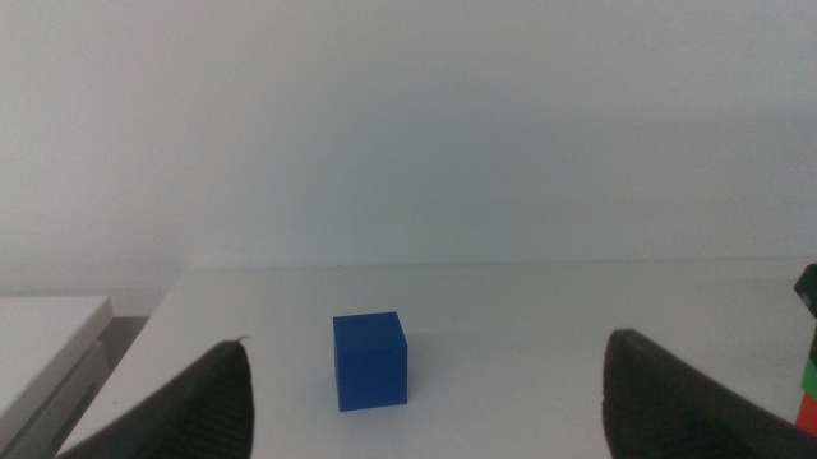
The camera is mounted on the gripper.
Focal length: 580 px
Any idea how wide the blue cube at column 372, row 361 is? Measure in centimeters. Round it. Number only.
Answer:
5
What depth does the camera see the blue cube at column 372, row 361 at? Measure in centimeters. Round it. Number only.
Answer:
41
